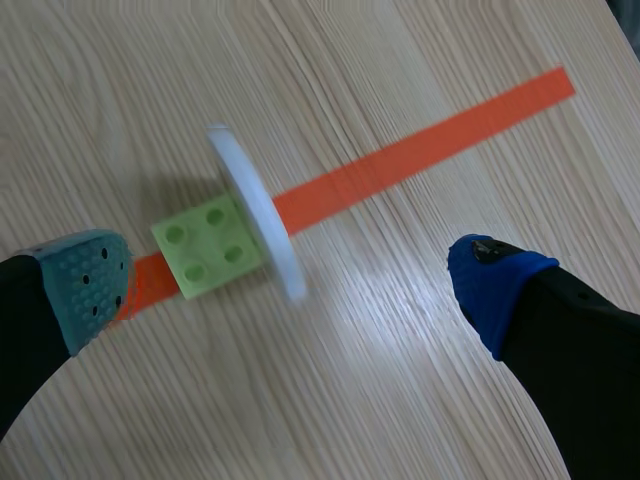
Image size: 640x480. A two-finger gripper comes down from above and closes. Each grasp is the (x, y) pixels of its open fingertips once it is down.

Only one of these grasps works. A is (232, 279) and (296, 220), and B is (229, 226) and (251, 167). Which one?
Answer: A

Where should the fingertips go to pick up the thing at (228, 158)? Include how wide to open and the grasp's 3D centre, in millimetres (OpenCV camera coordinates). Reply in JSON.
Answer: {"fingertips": [[206, 232], [287, 200]], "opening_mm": 30, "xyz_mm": [-27, -8, 136]}

